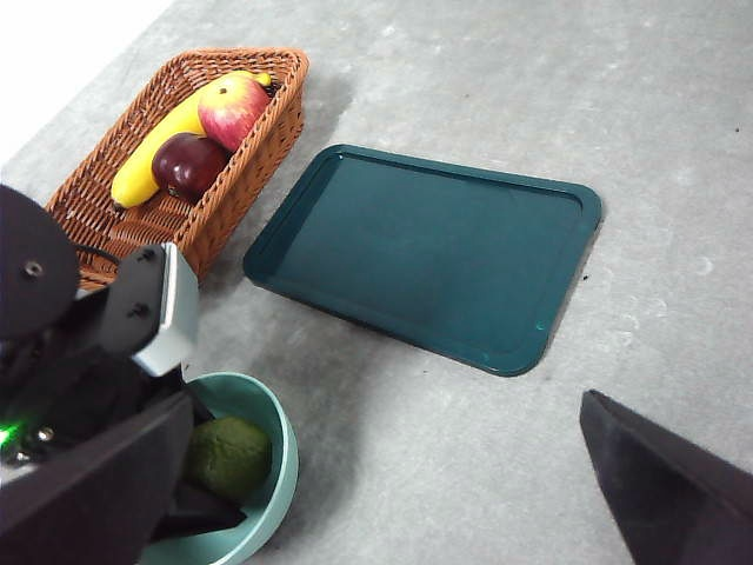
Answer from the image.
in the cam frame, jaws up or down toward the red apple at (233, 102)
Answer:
Up
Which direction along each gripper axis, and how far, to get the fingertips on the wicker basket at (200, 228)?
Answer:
Left 14.7 cm, down 4.2 cm and forward 30.5 cm
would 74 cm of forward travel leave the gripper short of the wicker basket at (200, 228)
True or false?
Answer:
False
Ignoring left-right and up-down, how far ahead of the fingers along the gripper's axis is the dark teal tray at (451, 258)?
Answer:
27.9 cm
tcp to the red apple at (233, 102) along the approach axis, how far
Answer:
40.5 cm
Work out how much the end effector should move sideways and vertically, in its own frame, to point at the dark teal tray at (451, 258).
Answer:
Right 5.0 cm and down 5.8 cm
